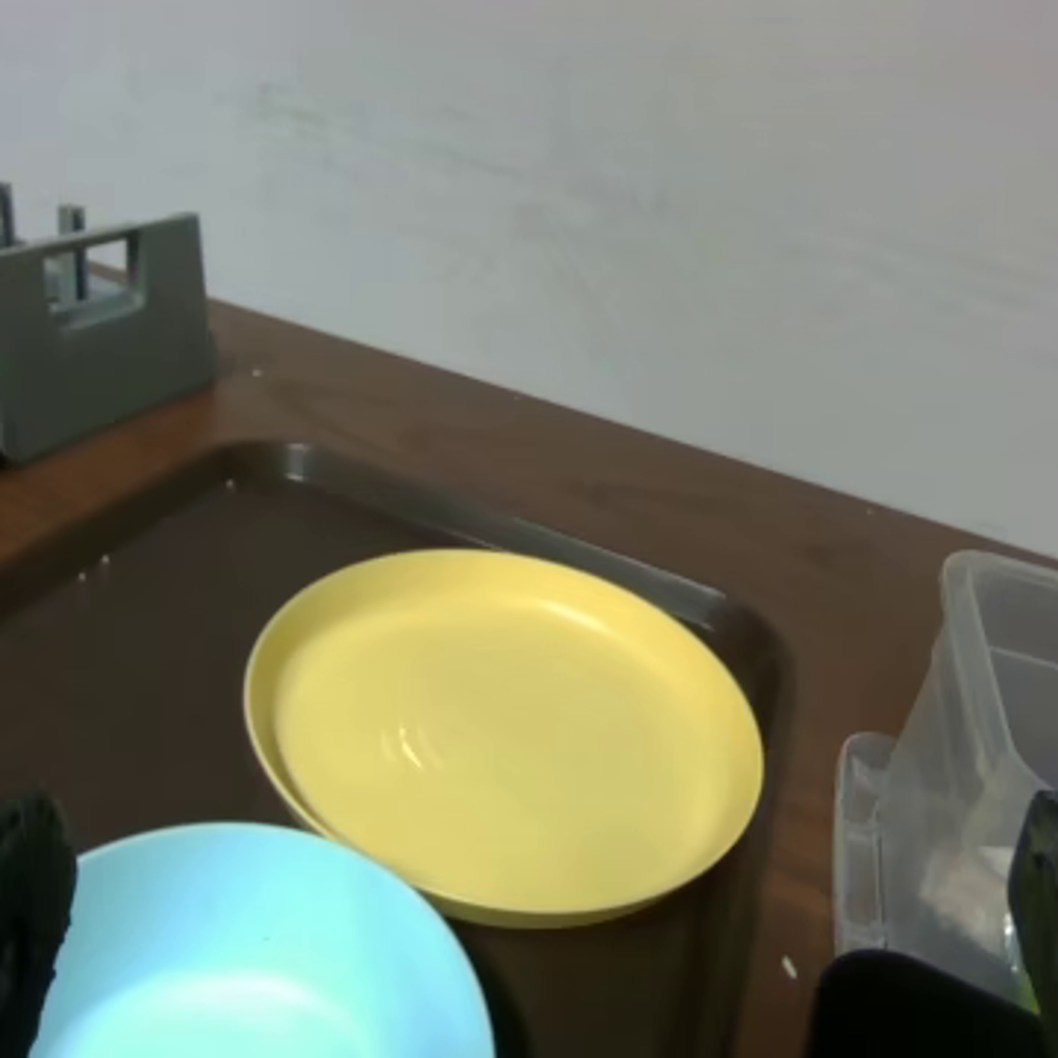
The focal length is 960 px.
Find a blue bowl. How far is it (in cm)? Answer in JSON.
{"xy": [254, 944], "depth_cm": 24.3}
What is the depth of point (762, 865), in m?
0.325
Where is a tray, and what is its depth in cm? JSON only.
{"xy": [83, 706], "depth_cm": 32.8}
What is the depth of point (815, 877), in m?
0.326
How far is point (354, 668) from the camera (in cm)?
36.4
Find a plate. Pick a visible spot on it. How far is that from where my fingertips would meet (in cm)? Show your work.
Where the fingertips would meet: pixel (526, 875), depth ≈ 9.5 cm
Plate: pixel (509, 736), depth ≈ 35.1 cm
Ahead = object depth - fingertip depth = 35.1 - 9.5 = 25.6 cm
Right of the fingertips ≈ -0.7 cm
Down from the fingertips ≈ 4.3 cm
Distance = √(ahead² + right² + down²) = √(25.6² + (-0.7)² + 4.3²) = 26.0 cm
